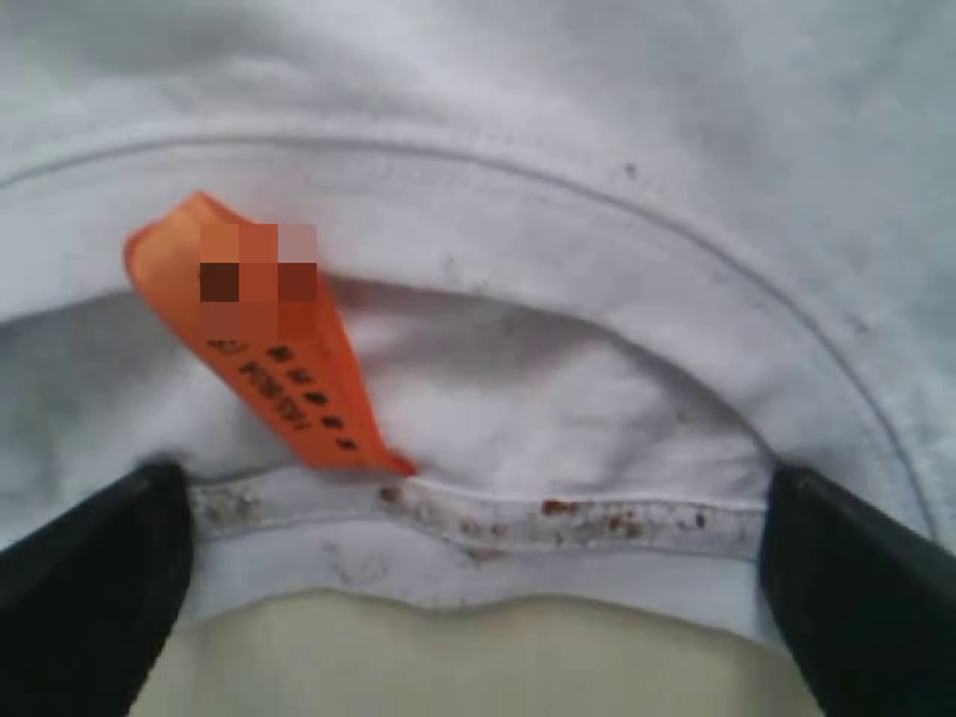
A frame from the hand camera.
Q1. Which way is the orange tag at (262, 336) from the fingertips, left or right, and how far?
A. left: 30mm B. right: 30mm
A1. A

